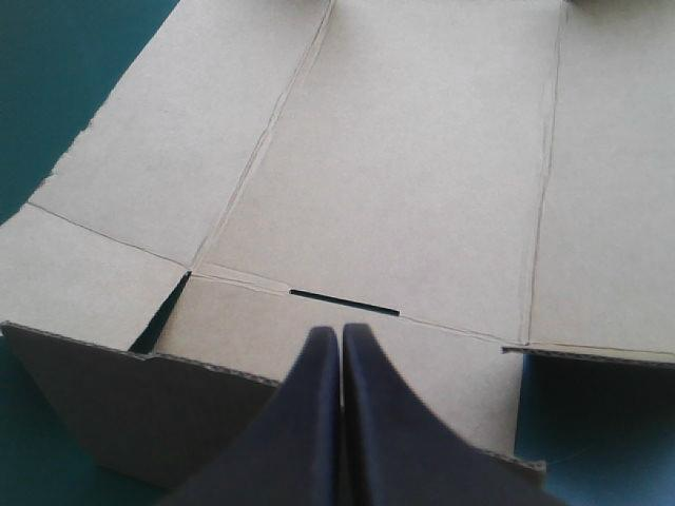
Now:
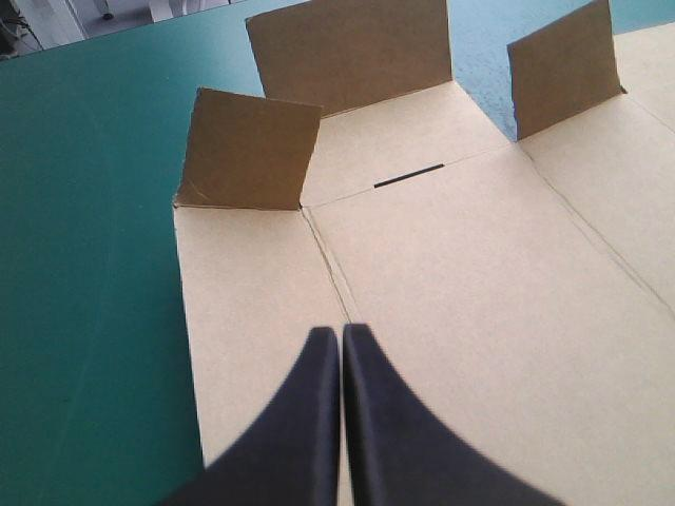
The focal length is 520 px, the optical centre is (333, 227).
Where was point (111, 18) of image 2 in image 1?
out of view
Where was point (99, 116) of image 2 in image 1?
[78, 18]
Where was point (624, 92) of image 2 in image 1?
out of view
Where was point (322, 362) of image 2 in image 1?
on the gripper
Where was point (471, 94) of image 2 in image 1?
out of view
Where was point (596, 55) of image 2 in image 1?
out of view
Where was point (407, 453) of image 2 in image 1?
on the gripper
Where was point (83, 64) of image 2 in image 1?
out of view
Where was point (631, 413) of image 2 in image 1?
out of view
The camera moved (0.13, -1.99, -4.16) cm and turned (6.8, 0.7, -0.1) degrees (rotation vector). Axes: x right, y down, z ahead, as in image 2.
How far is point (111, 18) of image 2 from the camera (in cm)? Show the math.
Same point in image 1: out of view, so can't triangulate
Depth ≈ 243.3 cm
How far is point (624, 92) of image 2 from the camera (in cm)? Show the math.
Same point in image 1: out of view, so can't triangulate
Depth ≈ 44.1 cm
